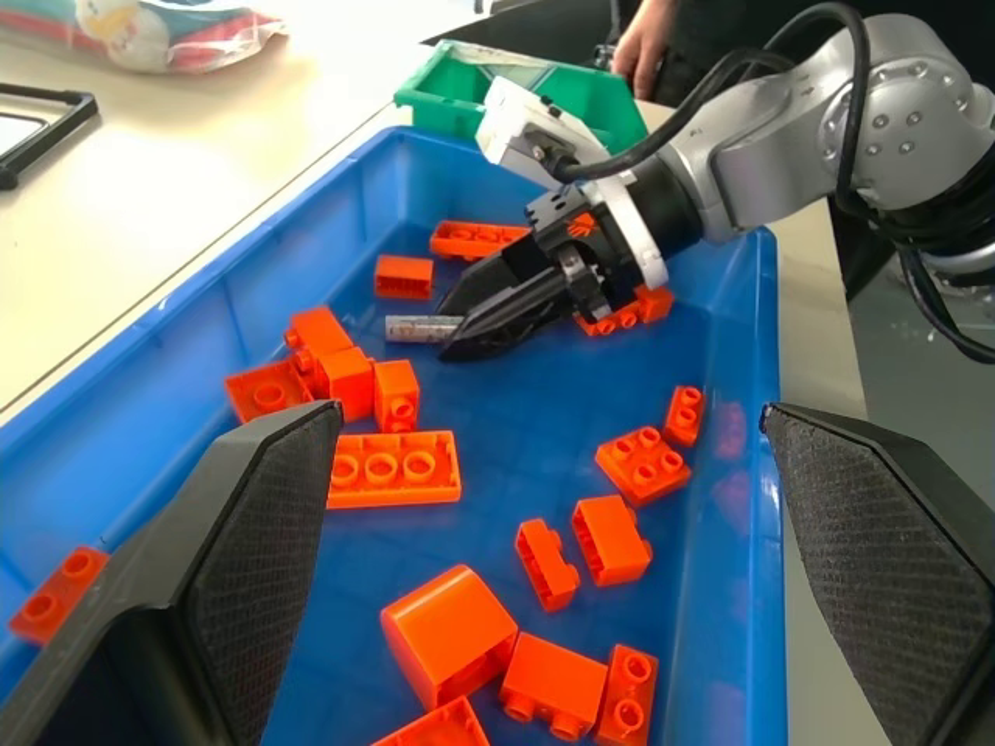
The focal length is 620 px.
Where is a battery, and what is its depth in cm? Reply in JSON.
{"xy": [417, 328], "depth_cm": 29.3}
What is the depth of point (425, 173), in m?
0.357
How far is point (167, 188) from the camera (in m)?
0.385
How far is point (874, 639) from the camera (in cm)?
7.3
